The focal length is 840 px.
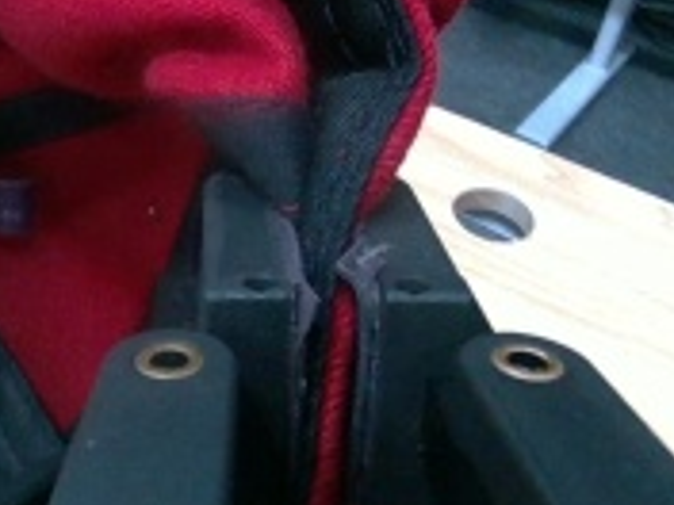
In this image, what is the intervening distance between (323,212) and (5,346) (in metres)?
0.097

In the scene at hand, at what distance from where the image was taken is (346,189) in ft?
0.303

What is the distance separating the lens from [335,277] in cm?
8.7

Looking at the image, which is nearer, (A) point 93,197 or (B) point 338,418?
(B) point 338,418

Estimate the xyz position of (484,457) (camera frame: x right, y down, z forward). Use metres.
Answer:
(0.011, 0.016, 0.068)

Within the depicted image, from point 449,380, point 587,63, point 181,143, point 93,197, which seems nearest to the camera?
point 449,380

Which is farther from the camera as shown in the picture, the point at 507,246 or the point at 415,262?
the point at 507,246

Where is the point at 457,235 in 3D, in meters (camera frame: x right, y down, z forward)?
(0.070, -0.011, 0.519)

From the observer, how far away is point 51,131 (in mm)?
141

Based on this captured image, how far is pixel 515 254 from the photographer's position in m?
0.514

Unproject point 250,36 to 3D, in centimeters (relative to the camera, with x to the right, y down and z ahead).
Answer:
(-1.1, -2.6, 10.0)

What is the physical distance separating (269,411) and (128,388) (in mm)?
17

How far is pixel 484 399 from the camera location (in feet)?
0.228

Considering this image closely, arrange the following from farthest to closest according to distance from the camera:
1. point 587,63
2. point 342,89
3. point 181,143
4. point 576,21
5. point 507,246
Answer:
point 576,21 > point 587,63 > point 507,246 > point 181,143 > point 342,89

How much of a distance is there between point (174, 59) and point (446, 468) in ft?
0.198

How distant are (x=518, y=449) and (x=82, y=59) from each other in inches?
3.05

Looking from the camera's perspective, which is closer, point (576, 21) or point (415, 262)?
point (415, 262)

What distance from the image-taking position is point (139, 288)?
0.157 meters

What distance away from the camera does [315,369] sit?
0.281 feet

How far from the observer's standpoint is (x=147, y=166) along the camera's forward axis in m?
0.139

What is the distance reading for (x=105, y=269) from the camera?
15.8cm

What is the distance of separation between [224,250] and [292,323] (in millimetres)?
11

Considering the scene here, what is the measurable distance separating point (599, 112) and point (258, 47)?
69.16 inches
